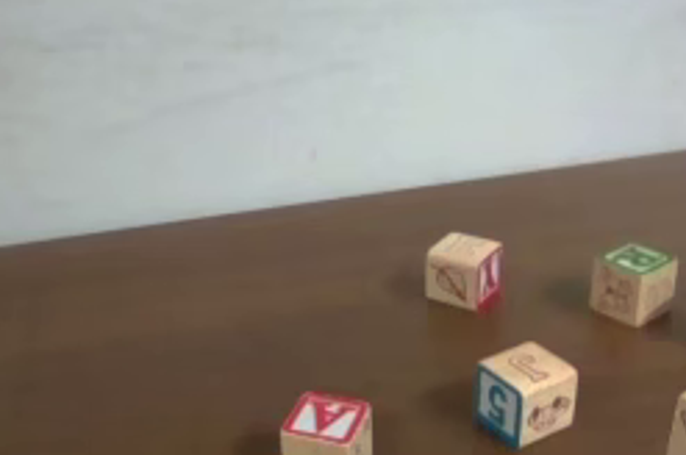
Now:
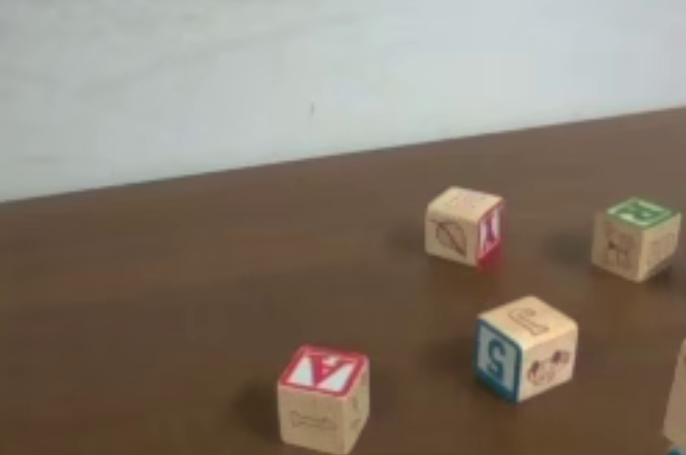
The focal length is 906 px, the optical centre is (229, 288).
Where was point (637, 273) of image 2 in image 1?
[635, 317]
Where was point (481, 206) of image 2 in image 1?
[481, 252]
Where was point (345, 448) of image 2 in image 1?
out of view
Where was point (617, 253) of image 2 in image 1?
[616, 298]
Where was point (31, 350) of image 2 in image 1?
[36, 395]
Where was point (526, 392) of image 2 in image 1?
[527, 438]
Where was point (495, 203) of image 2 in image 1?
[494, 249]
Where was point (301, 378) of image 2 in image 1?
[304, 425]
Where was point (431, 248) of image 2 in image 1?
[431, 293]
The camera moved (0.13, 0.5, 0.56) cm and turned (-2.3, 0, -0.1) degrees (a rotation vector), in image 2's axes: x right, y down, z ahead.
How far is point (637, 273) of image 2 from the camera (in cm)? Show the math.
Same point in image 1: (635, 317)
Lens distortion: small
With the camera's turn undone = (635, 317) rotated by (2.3, 0, 0.1) degrees = (635, 281)
Disparity in y = 281 − 273 = 8 px, too small to triangulate
Depth by eye ≈ 45.4 cm
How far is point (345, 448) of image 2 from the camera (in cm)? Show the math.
Same point in image 1: out of view, so can't triangulate
Depth by eye ≈ 36.6 cm
